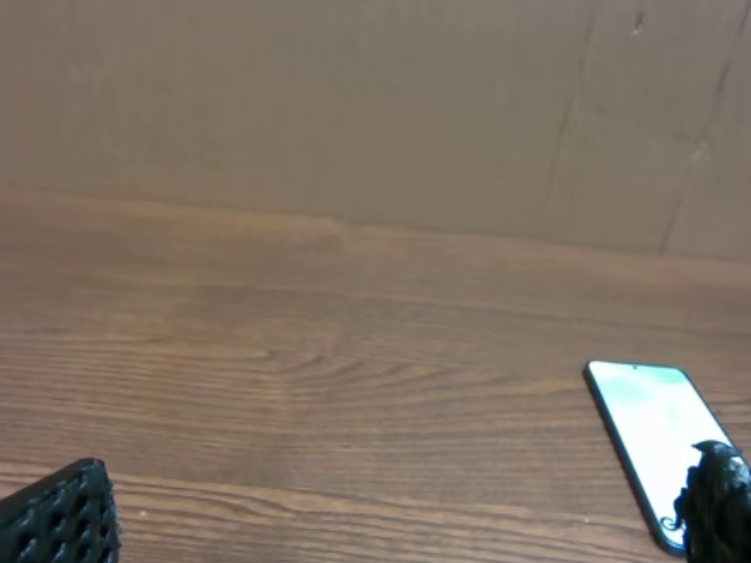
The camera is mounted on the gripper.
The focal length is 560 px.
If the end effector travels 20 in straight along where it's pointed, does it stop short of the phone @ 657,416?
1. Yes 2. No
2
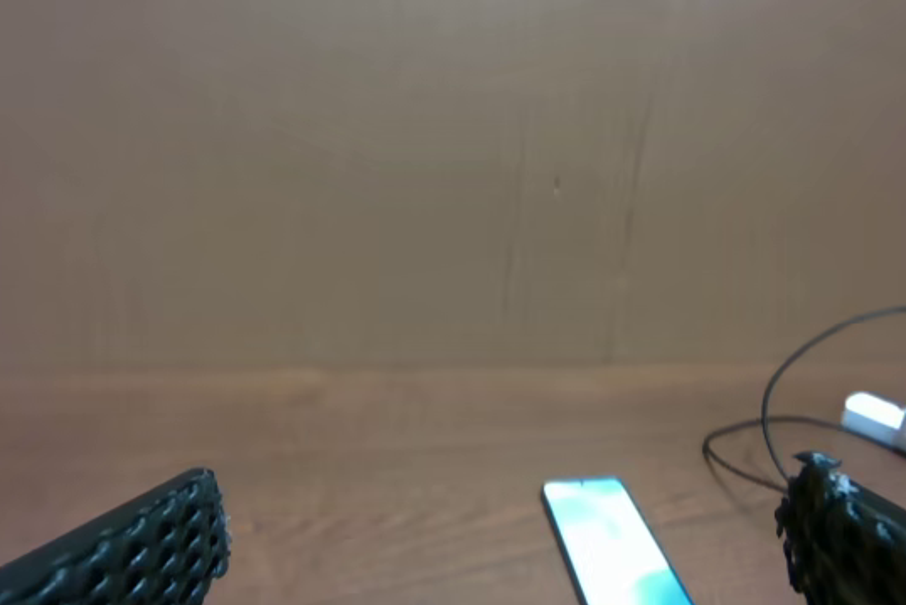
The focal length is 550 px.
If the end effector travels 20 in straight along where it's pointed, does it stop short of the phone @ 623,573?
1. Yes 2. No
2
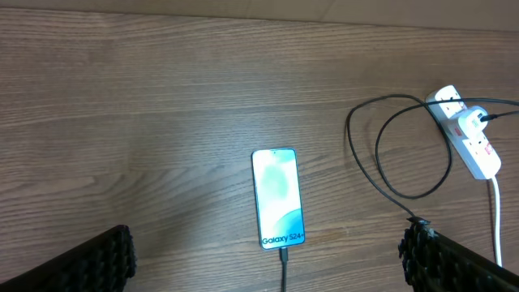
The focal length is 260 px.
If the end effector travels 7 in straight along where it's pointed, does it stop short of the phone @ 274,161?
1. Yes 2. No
1
